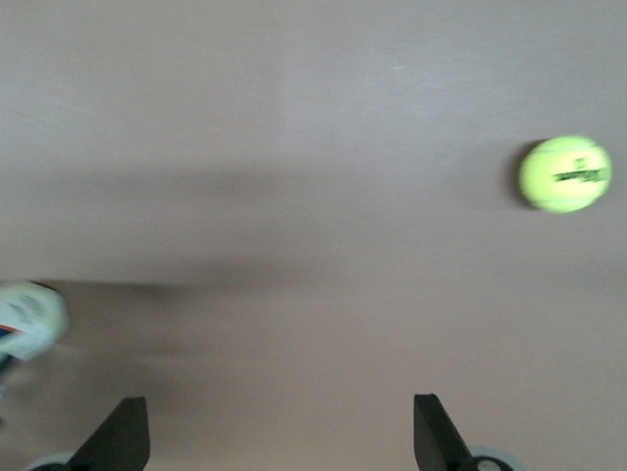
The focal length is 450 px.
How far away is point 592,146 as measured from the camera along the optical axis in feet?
1.266

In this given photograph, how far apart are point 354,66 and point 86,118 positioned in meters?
0.264

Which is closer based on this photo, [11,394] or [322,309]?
[322,309]

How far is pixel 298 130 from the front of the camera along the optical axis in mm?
437

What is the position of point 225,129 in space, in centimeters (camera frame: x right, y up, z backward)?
(-8.5, 10.3, -43.8)

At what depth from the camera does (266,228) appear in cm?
45.8

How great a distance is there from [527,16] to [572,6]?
4.1 centimetres

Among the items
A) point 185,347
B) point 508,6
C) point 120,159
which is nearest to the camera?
point 508,6

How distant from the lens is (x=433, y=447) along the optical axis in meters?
0.122

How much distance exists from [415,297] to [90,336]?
352 mm

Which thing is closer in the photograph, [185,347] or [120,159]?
[120,159]

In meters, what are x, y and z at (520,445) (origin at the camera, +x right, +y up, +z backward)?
(0.232, -0.236, -0.503)

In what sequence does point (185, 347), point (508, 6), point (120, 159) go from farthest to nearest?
point (185, 347), point (120, 159), point (508, 6)

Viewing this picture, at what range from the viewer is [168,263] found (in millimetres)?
468

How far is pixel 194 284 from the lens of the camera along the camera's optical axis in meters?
0.472

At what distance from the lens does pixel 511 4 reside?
409 millimetres

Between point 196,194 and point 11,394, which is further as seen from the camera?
point 11,394

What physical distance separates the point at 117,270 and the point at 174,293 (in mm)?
64

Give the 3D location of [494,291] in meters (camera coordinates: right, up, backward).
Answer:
(0.187, -0.058, -0.466)

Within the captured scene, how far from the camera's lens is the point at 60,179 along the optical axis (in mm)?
452

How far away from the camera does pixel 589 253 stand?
1.494ft

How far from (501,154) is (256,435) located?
39.8 cm

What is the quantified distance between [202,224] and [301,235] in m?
0.101
